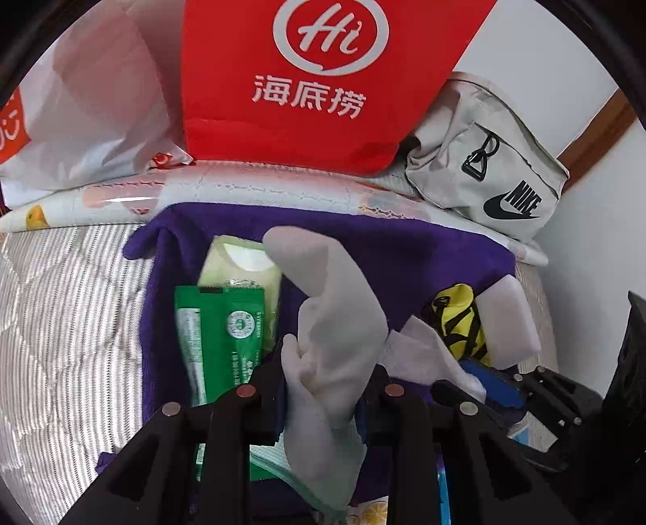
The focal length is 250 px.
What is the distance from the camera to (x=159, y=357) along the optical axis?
0.116 meters

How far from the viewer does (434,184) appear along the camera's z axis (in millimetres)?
260

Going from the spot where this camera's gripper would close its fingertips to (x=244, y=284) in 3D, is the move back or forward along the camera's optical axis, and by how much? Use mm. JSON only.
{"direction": "forward", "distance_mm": 22}

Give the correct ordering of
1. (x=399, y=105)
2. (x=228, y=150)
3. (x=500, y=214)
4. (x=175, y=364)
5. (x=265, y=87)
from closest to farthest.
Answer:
(x=175, y=364), (x=265, y=87), (x=399, y=105), (x=228, y=150), (x=500, y=214)

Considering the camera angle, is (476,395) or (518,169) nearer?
(476,395)

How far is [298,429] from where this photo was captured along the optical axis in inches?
3.21

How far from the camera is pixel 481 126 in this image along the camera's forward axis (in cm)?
19.7

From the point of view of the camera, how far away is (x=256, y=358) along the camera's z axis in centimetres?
13.8

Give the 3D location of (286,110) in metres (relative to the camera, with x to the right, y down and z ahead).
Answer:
(-0.029, -0.148, 0.178)

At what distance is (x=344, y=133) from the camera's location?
0.675ft

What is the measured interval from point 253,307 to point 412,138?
0.844ft

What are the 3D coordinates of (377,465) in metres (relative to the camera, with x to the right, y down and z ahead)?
(0.043, 0.137, 0.143)

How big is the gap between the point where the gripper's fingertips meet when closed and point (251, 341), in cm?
4.1

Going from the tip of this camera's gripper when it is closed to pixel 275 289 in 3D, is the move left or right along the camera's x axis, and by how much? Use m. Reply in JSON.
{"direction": "left", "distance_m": 0.028}

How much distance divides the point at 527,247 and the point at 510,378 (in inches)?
12.97

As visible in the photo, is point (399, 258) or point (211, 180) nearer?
point (211, 180)

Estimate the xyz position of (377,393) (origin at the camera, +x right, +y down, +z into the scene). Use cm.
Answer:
(2.1, 4.0, 8.1)

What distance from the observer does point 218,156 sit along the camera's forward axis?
216mm

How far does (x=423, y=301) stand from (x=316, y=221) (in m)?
0.126

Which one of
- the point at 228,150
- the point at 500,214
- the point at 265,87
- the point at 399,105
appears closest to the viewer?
the point at 265,87

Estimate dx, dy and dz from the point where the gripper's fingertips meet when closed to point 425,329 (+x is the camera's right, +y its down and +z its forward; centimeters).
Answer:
(7.1, -0.3, 2.1)

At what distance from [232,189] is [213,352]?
11.8 cm

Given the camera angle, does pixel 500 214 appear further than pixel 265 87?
Yes

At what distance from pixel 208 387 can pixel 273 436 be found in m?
0.070

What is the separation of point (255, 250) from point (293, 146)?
0.403 ft

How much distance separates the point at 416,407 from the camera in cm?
6.8

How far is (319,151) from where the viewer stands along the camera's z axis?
225mm
